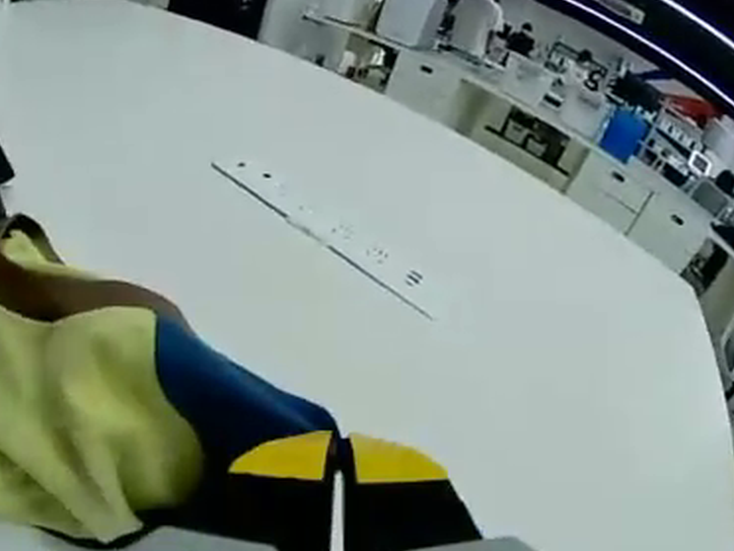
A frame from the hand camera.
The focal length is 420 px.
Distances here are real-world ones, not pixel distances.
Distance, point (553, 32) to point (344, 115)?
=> 604.8 centimetres.
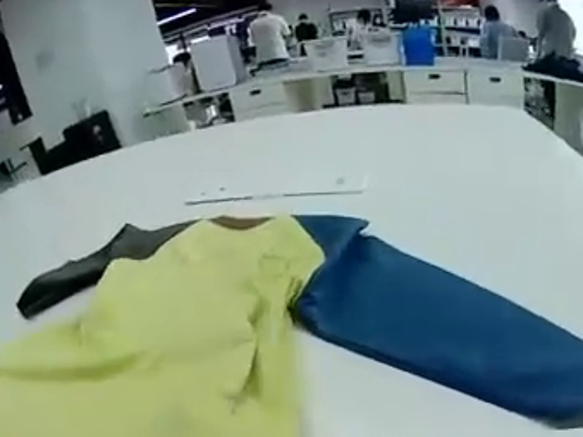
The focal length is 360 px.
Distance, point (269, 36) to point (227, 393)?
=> 462.8 centimetres.
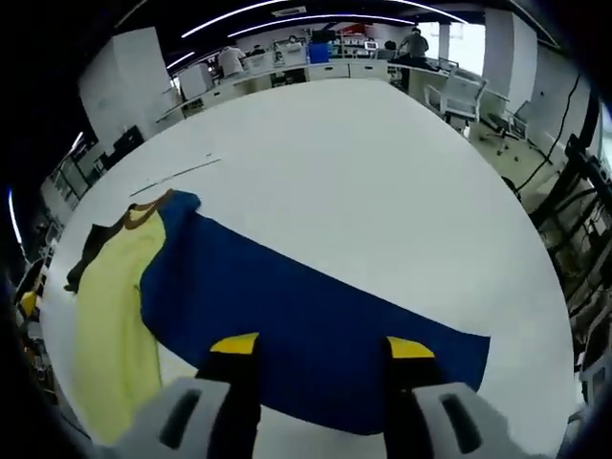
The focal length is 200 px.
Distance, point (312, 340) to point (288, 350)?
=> 1.6 centimetres.
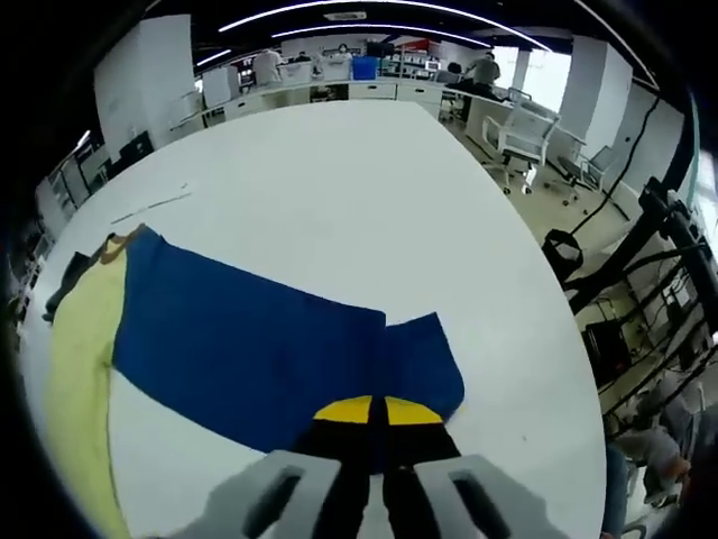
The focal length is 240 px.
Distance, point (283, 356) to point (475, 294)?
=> 13.8 centimetres.
